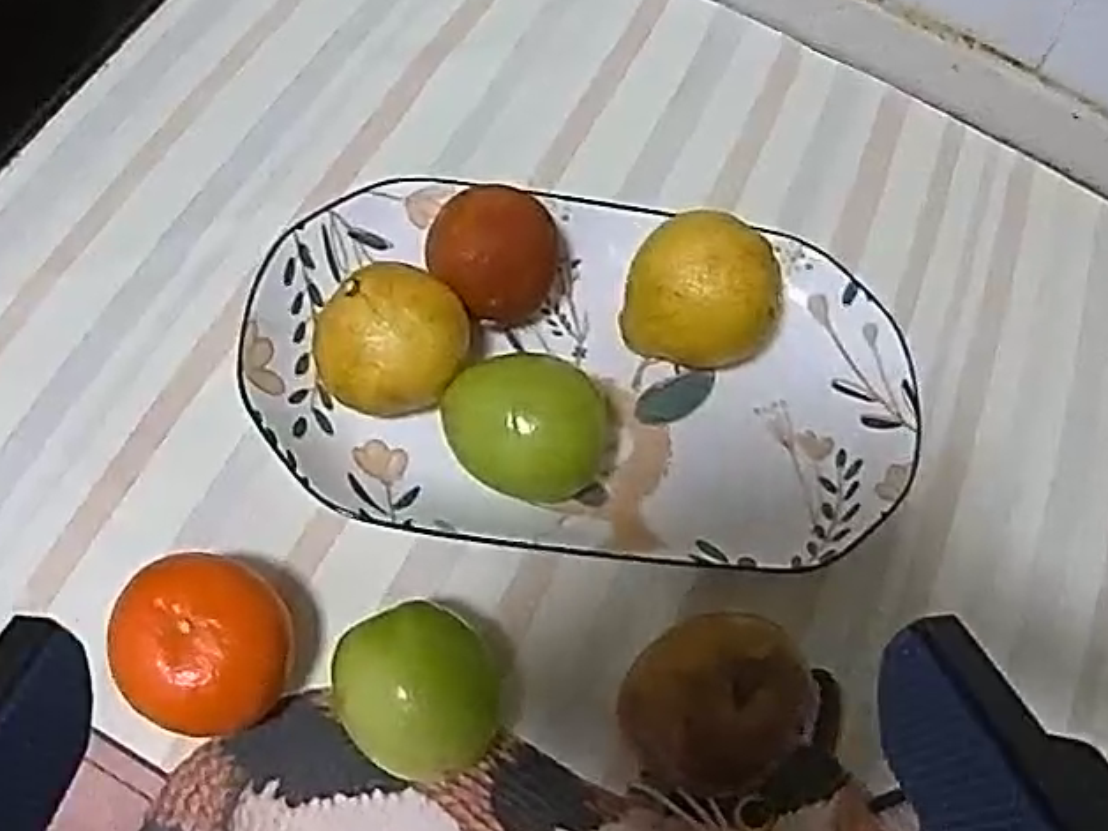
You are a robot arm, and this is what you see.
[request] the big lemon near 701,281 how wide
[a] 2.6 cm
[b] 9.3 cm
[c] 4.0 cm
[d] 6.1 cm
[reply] d
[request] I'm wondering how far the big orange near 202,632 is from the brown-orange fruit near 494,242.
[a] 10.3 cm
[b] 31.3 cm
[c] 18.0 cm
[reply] c
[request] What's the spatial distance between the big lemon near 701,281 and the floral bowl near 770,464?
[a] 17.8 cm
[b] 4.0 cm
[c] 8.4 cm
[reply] c
